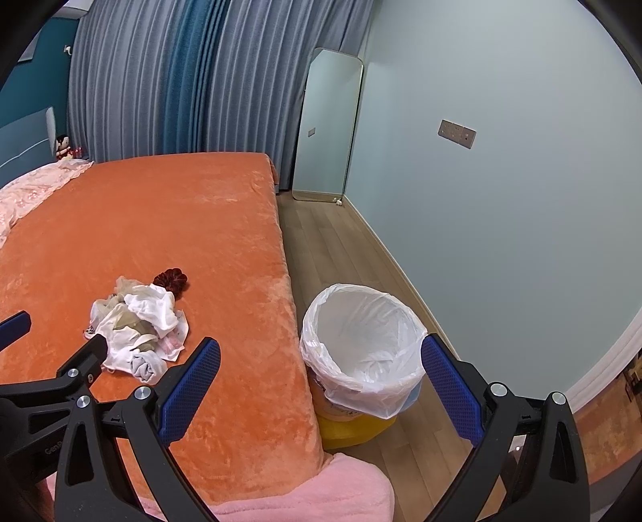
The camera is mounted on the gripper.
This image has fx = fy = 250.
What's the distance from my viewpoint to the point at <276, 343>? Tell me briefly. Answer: That's 43.0 cm.
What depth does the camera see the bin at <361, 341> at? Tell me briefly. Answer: 61.9 cm.
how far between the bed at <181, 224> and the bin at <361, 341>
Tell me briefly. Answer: It comes to 63.6 cm.
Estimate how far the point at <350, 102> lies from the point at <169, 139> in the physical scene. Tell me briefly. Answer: Straight line: 160.8 cm.
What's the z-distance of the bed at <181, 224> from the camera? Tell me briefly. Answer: About 68.0 cm from the camera.
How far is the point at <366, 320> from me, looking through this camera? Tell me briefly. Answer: 58.8 cm.
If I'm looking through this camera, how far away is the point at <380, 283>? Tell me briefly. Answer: The point at <380, 283> sits about 143.2 cm away.
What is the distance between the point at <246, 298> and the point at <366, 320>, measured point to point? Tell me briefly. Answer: roughly 28.7 cm
